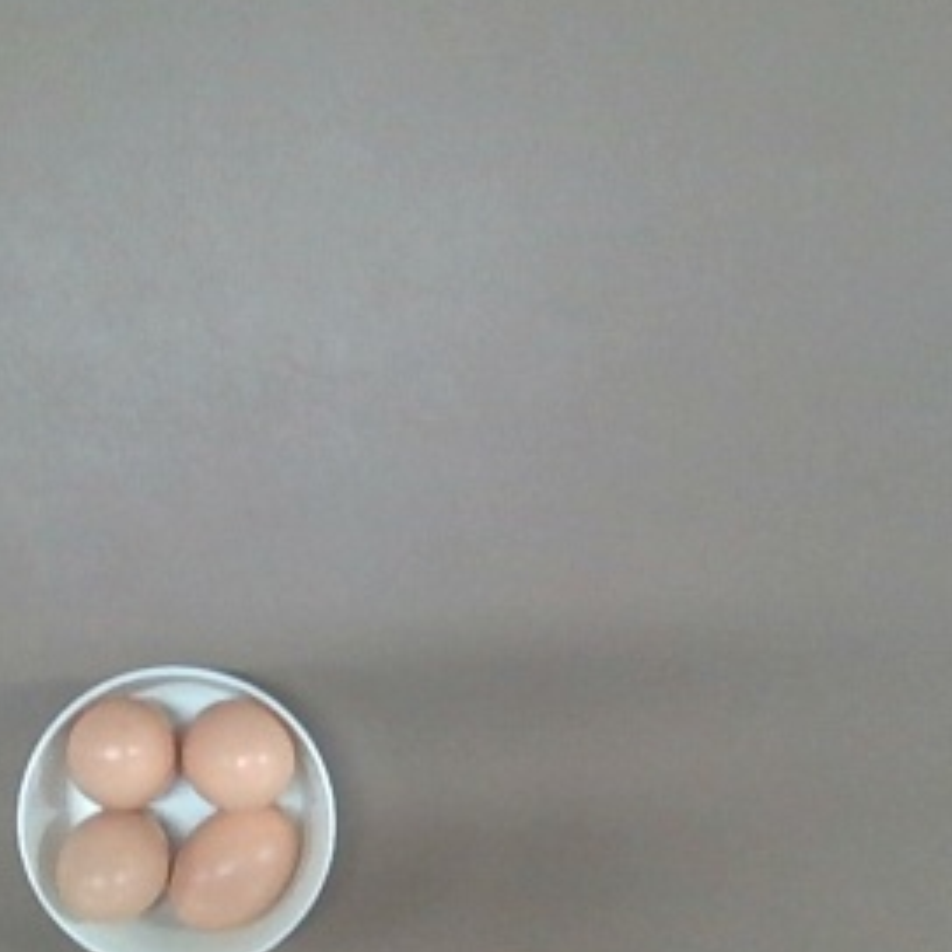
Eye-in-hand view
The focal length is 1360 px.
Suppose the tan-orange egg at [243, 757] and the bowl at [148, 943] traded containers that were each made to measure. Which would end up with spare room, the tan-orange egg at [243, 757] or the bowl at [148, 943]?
the tan-orange egg
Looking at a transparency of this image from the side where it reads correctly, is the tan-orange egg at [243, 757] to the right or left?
left
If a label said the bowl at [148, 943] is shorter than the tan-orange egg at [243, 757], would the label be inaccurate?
yes
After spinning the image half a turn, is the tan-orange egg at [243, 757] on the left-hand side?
no
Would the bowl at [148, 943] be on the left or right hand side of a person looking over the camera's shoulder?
left
